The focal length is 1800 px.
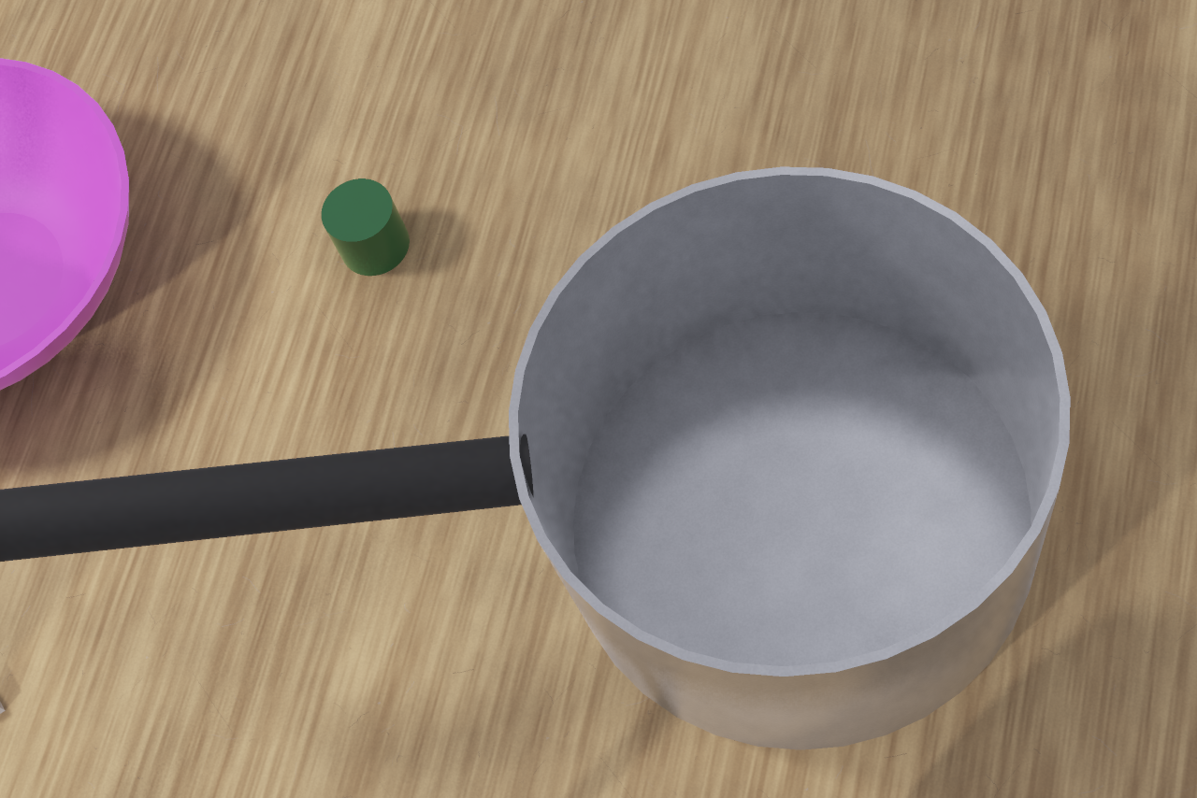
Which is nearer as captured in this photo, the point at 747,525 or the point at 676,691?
the point at 676,691

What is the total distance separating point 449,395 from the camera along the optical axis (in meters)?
0.674

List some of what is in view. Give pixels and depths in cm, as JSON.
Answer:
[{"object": "pot", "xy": [725, 457], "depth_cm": 64.3}]

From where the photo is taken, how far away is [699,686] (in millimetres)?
544

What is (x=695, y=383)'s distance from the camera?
657 mm

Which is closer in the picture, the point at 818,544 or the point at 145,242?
the point at 818,544

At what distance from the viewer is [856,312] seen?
65.4 cm

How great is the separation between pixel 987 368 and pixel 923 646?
0.457 feet

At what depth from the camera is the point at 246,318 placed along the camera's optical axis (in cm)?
70.2

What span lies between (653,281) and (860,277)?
0.244ft

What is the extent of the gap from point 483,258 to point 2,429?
198 mm

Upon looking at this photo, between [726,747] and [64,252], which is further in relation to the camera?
[64,252]

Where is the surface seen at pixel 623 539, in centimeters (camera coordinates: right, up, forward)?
(0.9, -5.0, 63.5)

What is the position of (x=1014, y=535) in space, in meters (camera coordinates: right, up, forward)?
(0.142, -0.047, 0.615)

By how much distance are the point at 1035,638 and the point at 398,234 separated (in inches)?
11.00

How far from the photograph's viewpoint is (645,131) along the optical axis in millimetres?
711

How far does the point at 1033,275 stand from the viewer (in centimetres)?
65.9

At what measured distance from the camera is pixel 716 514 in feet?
2.080
